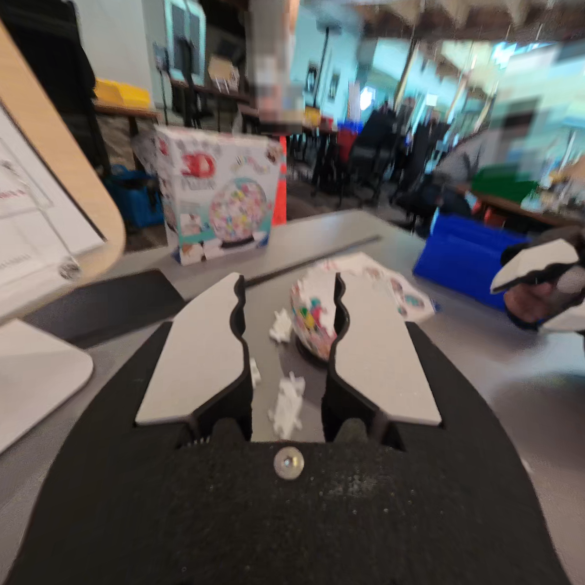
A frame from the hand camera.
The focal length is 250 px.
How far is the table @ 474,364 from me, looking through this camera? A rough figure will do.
362 millimetres
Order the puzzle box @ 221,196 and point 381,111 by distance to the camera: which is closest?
The puzzle box @ 221,196
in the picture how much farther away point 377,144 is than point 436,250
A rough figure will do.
2297 millimetres
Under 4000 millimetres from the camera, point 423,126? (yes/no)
Yes
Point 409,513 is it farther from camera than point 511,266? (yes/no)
No
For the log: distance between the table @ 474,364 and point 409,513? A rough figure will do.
410 millimetres
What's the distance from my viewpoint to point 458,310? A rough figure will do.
467 millimetres
